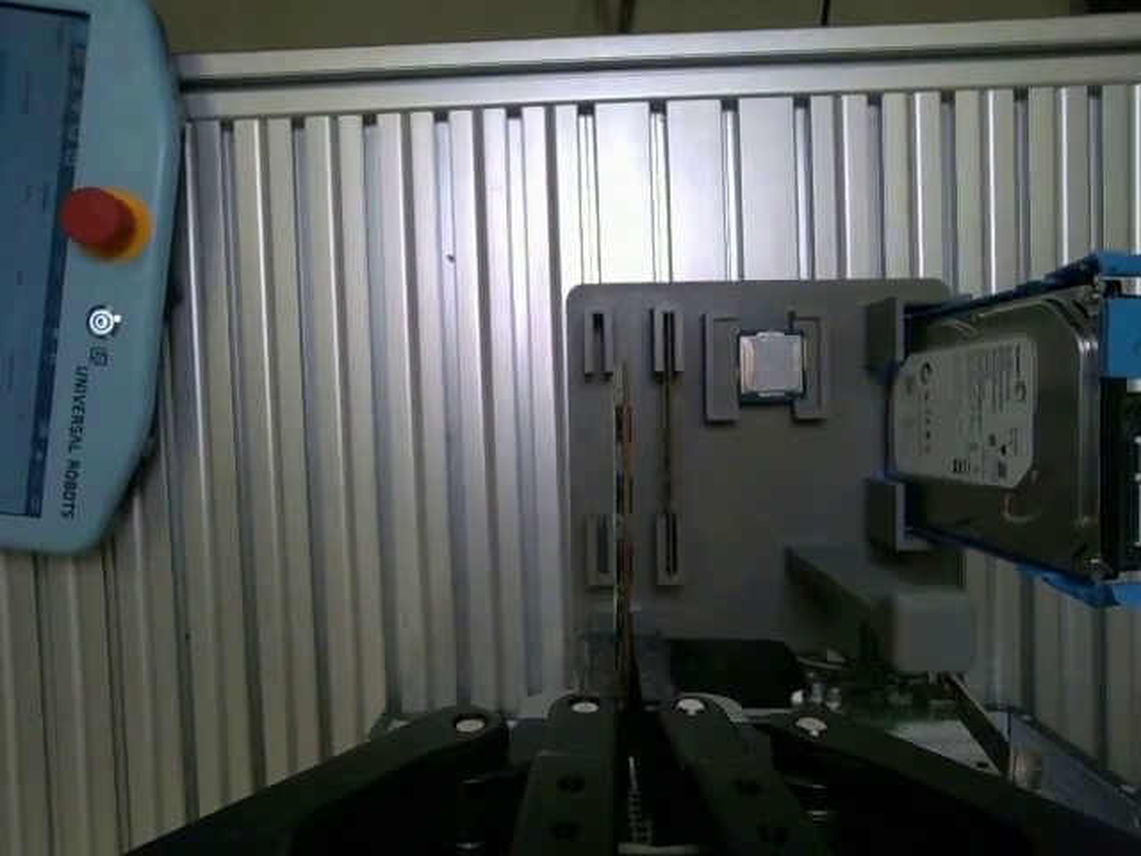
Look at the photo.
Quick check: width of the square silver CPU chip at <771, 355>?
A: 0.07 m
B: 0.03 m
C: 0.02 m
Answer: B
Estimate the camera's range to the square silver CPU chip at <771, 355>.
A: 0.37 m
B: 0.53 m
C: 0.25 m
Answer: A
